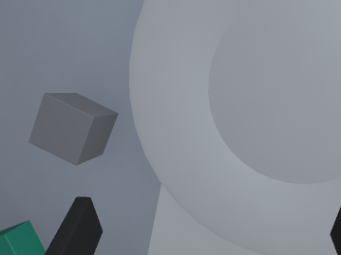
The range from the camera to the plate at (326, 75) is 0.151 metres.
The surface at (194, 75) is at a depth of 0.168 metres.
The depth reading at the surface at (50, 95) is 0.168 metres.
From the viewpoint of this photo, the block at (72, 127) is 0.167 metres away.
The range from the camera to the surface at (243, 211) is 0.164 metres.
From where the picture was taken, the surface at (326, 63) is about 0.150 metres away.
